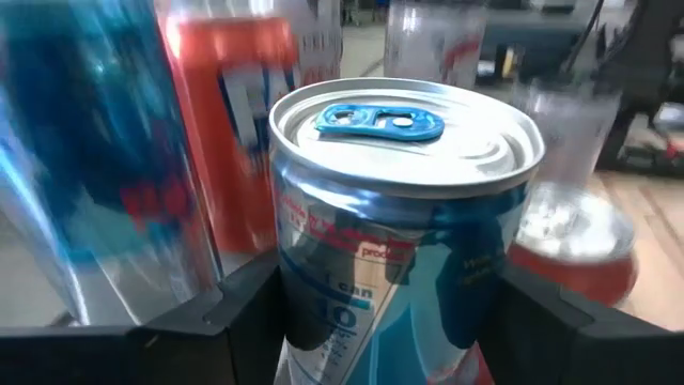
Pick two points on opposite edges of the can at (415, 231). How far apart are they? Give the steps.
True span ≈ 4.2 cm
Edge pixels: (278, 231), (515, 231)
Apparent span = 515 − 278 = 237 px
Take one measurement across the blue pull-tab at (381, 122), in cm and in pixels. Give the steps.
True span ≈ 2.3 cm
Edge pixels: (317, 119), (444, 126)
Apparent span = √((444 − 317)² + (126 − 119)²) = 127 px
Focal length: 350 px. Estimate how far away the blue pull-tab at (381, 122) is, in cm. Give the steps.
Distance from the camera = focal length × true span / apparent span = 350 × 2.3 / 127 = 6.3 cm
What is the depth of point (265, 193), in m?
0.168
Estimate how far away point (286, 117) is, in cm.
6.5
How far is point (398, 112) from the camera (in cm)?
6.7
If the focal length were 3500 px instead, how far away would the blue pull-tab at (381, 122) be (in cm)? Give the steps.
Distance from the camera = focal length × true span / apparent span = 3500 × 2.3 / 127 = 63.4 cm
